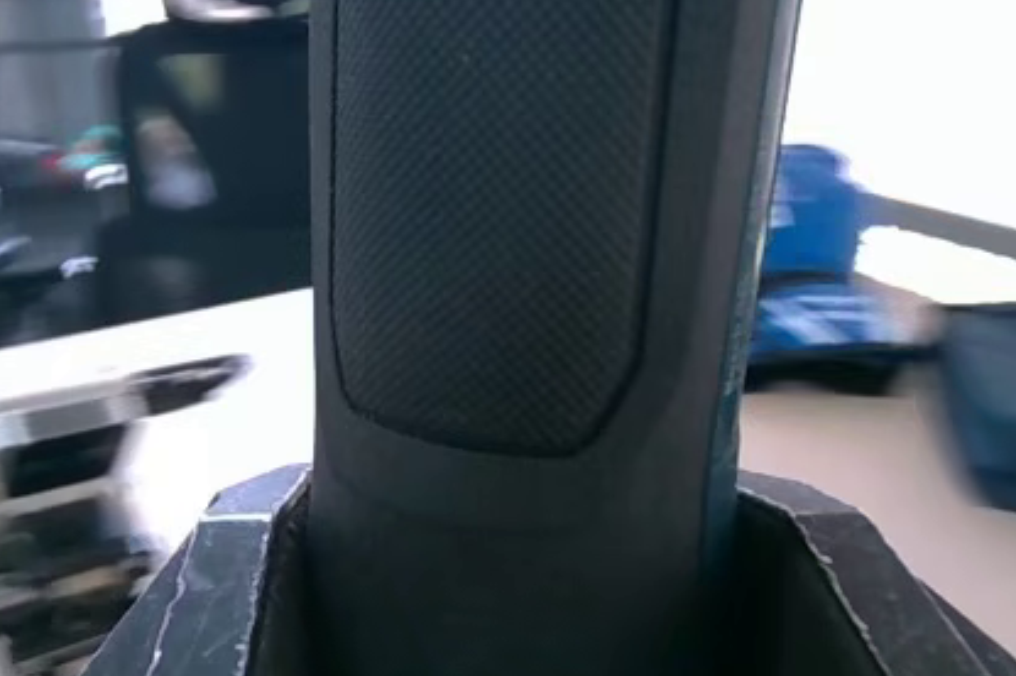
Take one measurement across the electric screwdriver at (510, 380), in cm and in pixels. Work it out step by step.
True span ≈ 3.1 cm
Edge pixels: (317, 377), (738, 384)
Apparent span = √((738 − 317)² + (384 − 377)²) = 421 px
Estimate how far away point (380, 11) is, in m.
0.064
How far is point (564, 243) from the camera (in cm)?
6.3
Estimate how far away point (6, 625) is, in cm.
28.5
